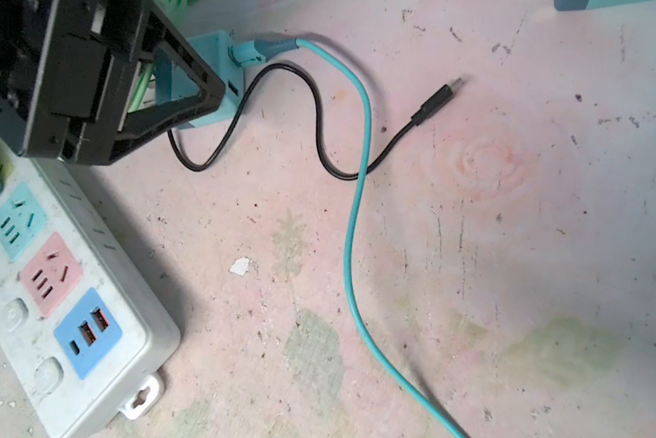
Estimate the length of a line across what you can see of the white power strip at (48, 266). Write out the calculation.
Physical span: about 15.6 cm
Endpoints: (2, 181), (133, 419)
Span in the image = sqrt((133 - 2)^2 + (419 - 181)^2) = 272 px
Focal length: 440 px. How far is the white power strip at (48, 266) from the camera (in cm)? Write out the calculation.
Depth = focal length * physical span / span in the image = 440 * 15.6 / 272 = 25.2 cm
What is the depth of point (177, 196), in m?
0.269
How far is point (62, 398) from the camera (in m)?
0.232
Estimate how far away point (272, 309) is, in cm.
24.2
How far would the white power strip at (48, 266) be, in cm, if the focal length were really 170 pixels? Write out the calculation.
Depth = focal length * physical span / span in the image = 170 * 15.6 / 272 = 9.8 cm
